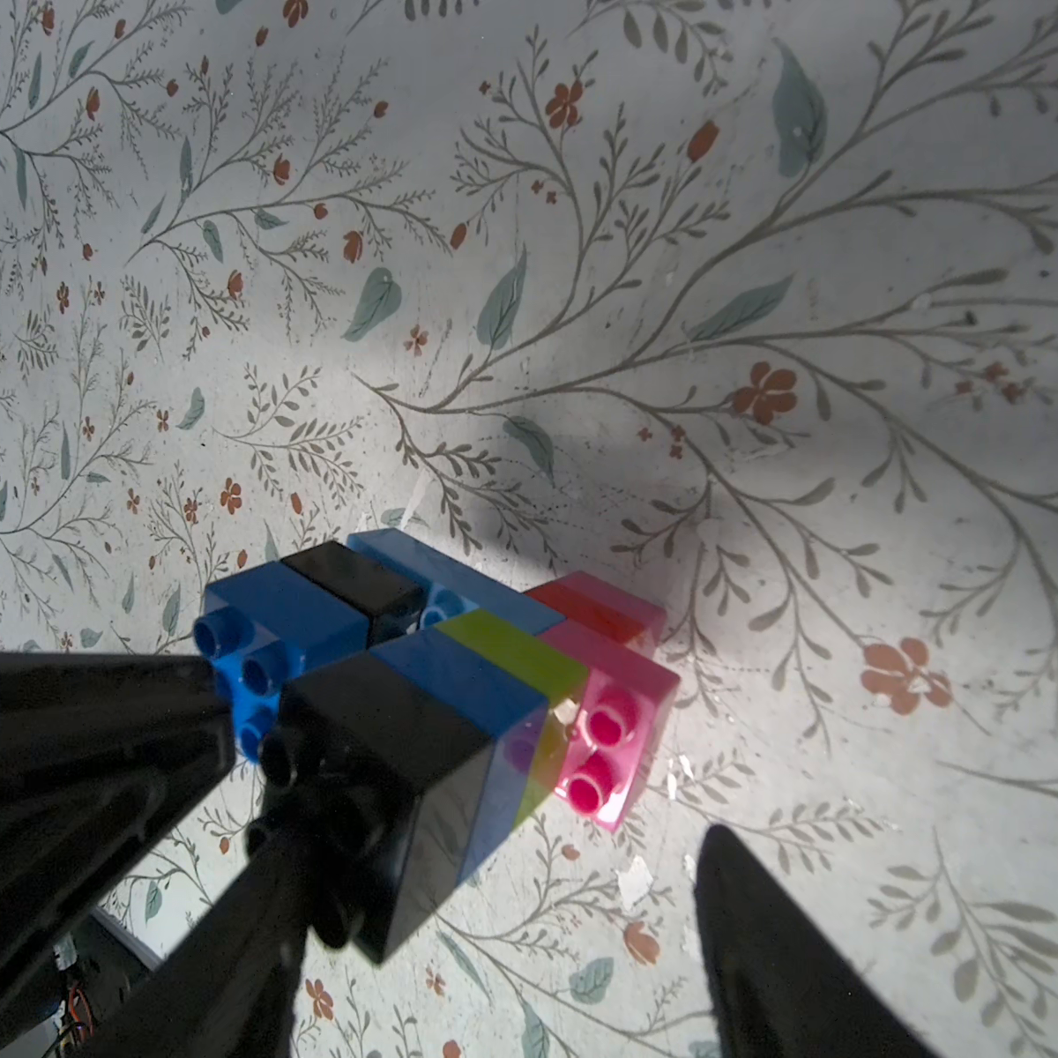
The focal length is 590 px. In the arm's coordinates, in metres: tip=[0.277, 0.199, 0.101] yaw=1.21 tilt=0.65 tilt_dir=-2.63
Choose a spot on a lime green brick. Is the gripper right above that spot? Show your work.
Lime green brick: pixel (530, 659)
Going straight down, the gripper lands at: (609, 758)
Gap right in the image ≈ -0.014 m
Gap up in the image ≈ 0.020 m
Image right, in the arm's axes = (cos(yaw), sin(yaw)) = (cos(1.21), sin(1.21)) = (0.353, 0.936)
Image up, in the arm's axes = (-sin(yaw), cos(yaw)) = (-0.936, 0.353)
Move = gap right · image right + gap up · image up = -0.014 · (0.353, 0.936) + 0.020 · (-0.936, 0.353) = (-0.024, -0.006) m
Goal = tip + move = (0.277, 0.199) + (-0.024, -0.006) = (0.253, 0.193) m
Length of the move = √((-0.024)² + (-0.006)²) = 0.025 m
Lined up (within 0.02 m)? 0.025 ≥ 0.02, so no
